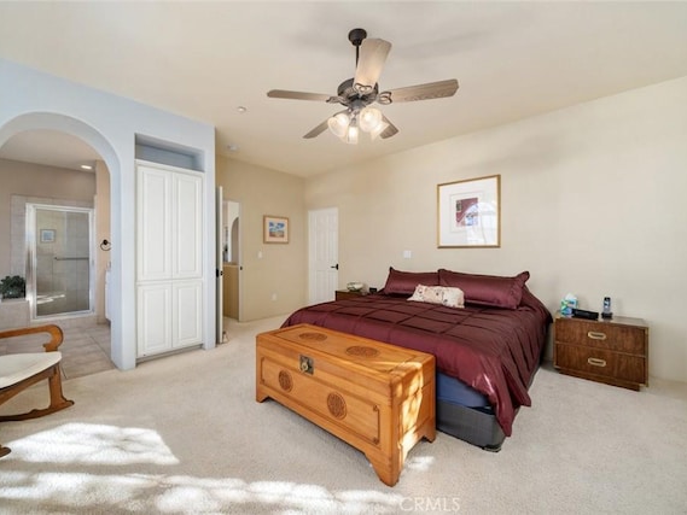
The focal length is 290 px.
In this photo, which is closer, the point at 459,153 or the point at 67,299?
the point at 459,153

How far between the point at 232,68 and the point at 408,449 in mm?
3109

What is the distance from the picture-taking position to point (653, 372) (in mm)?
2955

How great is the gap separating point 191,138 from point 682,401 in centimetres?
529

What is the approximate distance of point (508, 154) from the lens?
3644 mm

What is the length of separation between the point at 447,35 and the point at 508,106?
1.49 metres

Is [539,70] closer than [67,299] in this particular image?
Yes

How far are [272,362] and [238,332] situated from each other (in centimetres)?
242

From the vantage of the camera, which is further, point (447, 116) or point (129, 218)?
point (447, 116)

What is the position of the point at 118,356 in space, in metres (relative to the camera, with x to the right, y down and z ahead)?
(-2.37, 1.04, 2.90)

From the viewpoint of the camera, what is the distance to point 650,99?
2.92 m

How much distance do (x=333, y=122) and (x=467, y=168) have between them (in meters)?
2.48

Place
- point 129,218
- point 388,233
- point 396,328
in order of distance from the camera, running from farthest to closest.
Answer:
point 388,233
point 129,218
point 396,328

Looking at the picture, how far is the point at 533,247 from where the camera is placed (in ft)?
11.5

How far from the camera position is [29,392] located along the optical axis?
2352 millimetres

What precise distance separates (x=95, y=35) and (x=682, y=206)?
506cm

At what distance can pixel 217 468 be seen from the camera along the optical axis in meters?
1.60

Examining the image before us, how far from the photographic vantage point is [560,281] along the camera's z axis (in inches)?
132

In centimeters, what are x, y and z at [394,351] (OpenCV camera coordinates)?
(33, 64, 198)

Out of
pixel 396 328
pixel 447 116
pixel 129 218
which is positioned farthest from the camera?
pixel 447 116

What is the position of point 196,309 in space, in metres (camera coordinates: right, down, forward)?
(-1.82, 0.64, 3.46)

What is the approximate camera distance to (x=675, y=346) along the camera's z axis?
286 centimetres

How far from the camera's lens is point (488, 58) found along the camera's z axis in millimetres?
2414
